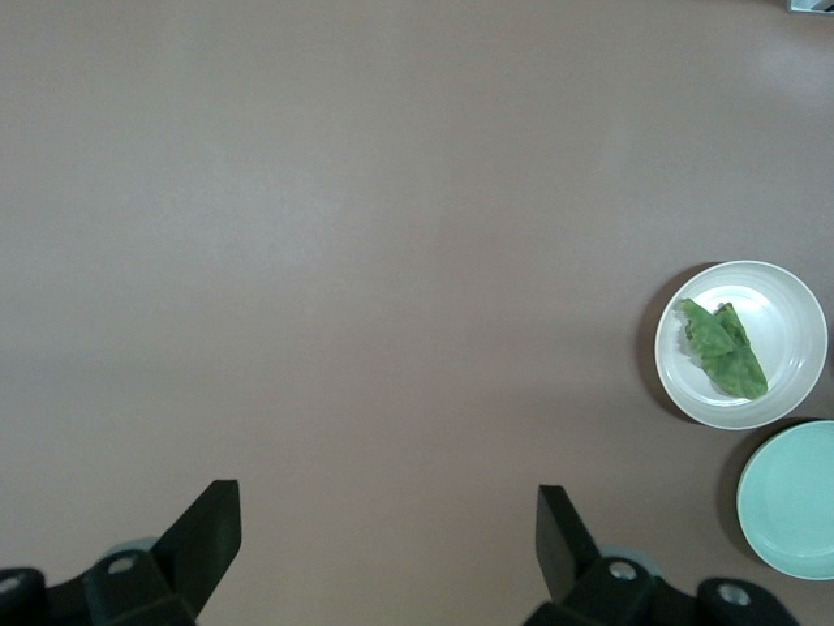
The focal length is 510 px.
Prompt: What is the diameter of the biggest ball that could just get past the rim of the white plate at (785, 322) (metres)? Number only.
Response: 0.184

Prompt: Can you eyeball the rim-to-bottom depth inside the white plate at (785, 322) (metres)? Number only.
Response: 0.018

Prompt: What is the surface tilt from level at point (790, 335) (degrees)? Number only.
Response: 21

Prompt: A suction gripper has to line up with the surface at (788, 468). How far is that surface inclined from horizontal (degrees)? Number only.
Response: 1

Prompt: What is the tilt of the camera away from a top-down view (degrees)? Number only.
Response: 5

